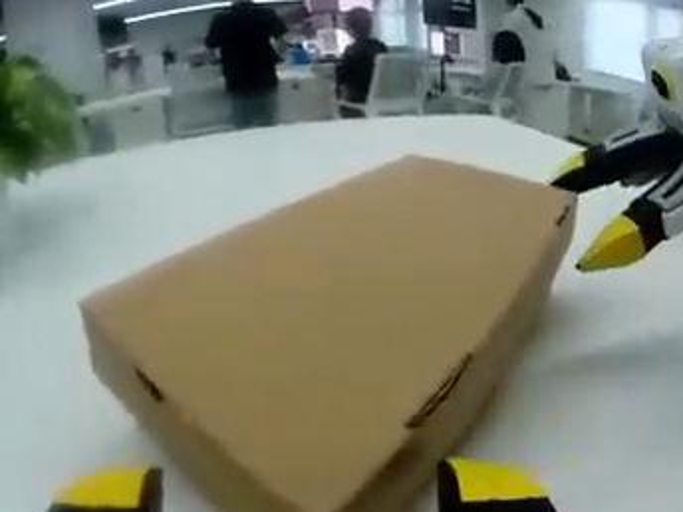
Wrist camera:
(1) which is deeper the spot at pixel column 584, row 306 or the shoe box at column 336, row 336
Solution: the spot at pixel column 584, row 306
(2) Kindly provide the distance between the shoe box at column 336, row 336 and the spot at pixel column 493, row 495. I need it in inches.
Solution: about 3.2 in
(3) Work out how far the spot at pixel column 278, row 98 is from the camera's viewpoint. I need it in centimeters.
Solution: about 282.3 cm
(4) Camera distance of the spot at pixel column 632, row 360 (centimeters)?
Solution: about 25.2 cm
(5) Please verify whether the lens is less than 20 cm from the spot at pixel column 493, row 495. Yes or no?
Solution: yes
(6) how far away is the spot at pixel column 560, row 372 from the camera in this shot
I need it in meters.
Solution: about 0.250 m
